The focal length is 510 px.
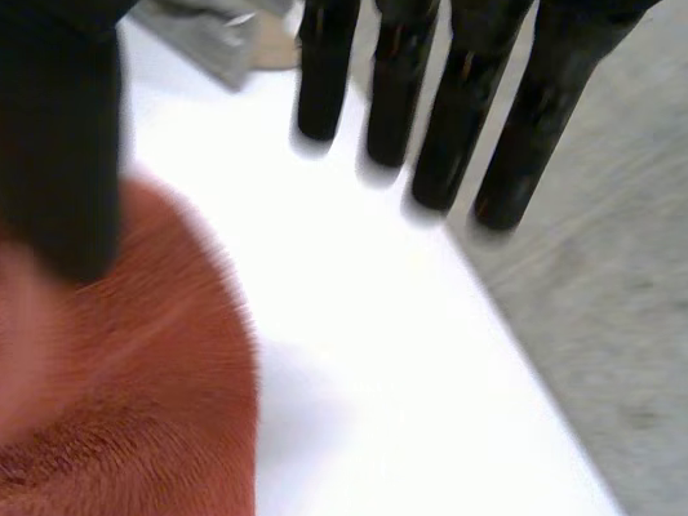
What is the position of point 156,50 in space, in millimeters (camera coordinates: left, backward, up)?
(170, -457, 188)

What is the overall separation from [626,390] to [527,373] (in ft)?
0.327

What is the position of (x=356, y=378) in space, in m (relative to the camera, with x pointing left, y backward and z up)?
(-0.009, -0.362, -0.086)

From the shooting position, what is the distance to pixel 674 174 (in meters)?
0.542

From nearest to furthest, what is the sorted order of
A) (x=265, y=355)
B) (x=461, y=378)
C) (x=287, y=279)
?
(x=265, y=355) < (x=287, y=279) < (x=461, y=378)

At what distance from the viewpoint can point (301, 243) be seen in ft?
1.383

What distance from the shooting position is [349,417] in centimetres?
33.1

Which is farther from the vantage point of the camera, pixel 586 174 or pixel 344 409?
pixel 586 174

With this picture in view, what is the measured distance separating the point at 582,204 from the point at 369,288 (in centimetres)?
30.3

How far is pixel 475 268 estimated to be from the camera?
26.62 inches

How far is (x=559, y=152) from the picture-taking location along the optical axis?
0.621 metres

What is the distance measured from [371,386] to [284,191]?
0.191 metres

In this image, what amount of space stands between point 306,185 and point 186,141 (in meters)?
0.131

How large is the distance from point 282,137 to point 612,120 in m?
0.371

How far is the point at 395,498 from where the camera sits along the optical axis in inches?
12.37

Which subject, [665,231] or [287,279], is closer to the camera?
[287,279]

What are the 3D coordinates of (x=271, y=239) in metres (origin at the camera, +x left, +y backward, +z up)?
(0.057, -0.397, 0.014)

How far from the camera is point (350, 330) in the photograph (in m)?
0.392

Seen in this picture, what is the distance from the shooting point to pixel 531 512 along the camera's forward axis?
1.348ft

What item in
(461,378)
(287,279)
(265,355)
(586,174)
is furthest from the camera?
(586,174)

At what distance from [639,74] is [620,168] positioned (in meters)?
0.104

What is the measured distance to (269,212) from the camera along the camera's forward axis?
0.418 m

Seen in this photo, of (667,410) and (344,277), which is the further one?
(667,410)
